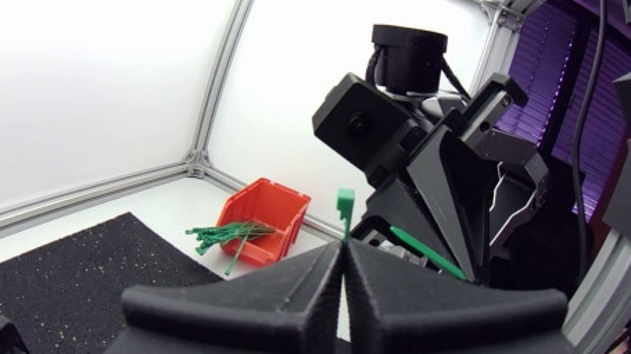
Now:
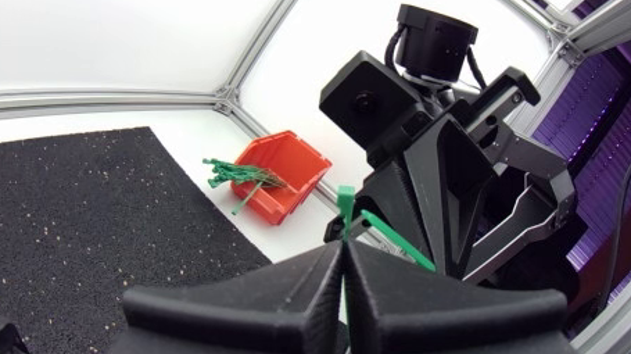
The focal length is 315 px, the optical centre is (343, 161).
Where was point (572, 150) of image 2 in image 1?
[548, 106]
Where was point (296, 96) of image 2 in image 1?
[265, 141]
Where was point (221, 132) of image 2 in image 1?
[200, 197]
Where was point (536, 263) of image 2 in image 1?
[543, 226]
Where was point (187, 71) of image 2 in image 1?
[152, 148]
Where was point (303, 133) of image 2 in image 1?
[275, 177]
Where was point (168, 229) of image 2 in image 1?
hidden
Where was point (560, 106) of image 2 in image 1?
[524, 67]
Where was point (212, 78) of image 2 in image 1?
[178, 146]
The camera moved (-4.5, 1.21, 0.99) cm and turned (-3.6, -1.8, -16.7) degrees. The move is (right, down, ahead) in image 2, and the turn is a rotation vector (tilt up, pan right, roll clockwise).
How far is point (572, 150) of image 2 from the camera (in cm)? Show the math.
Same point in image 1: (548, 106)
Lens distortion: too large to triangulate
Depth ≈ 214.2 cm
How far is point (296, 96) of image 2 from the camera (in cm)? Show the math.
Same point in image 1: (265, 141)
Lens distortion: small
Corrected for the turn = (265, 141) rotated by (3.6, 1.8, 16.7) degrees = (287, 101)
Parallax in x = 287 - 296 = -9 px, too small to triangulate
Depth ≈ 89.3 cm
